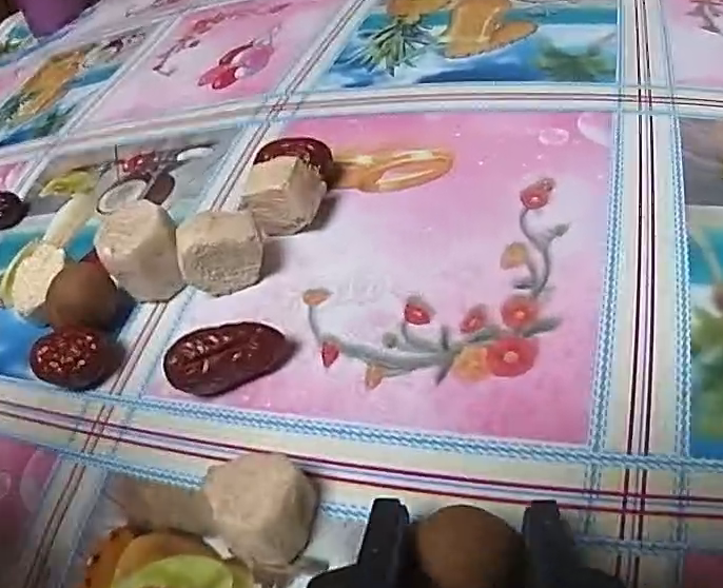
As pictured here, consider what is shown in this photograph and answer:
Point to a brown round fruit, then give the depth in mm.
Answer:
(468, 559), 104 mm

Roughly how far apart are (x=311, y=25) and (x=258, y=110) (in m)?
0.080

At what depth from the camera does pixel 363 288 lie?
182 millimetres

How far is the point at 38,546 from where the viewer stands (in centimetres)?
15.4

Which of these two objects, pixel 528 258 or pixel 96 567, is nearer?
pixel 96 567

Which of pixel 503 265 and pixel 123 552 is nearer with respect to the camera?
pixel 123 552

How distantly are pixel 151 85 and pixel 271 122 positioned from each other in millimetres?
116

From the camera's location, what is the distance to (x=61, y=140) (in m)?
0.322

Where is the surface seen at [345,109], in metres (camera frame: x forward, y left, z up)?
(0.250, 0.008, 0.073)

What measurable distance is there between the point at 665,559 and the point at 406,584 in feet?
0.174

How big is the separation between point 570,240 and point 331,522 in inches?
3.89

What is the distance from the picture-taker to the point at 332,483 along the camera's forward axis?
0.472ft

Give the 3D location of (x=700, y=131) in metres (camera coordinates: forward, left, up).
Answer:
(0.190, -0.110, 0.057)

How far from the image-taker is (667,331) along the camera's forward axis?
145mm

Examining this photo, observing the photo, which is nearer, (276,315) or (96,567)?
(96,567)

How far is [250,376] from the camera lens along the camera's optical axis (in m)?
0.169

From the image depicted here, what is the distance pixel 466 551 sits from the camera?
105mm

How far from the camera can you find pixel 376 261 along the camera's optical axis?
7.39 inches
